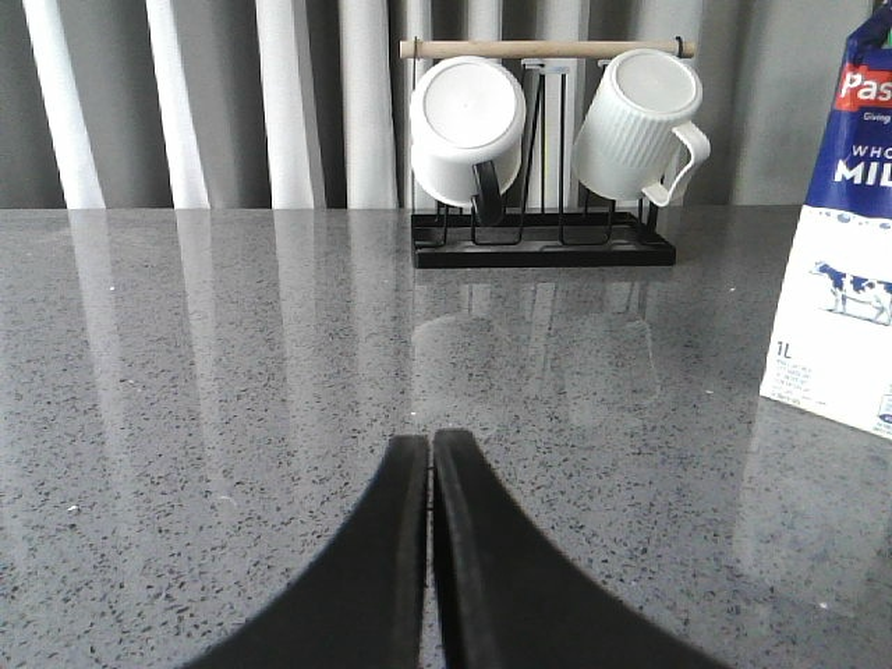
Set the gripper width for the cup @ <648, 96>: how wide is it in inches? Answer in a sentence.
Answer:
Width-wise, the cup @ <648, 96> comes in at 4.0 inches.
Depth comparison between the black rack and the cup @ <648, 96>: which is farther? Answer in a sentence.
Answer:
Of the black rack and the cup @ <648, 96>, the one farther from the camera is the black rack.
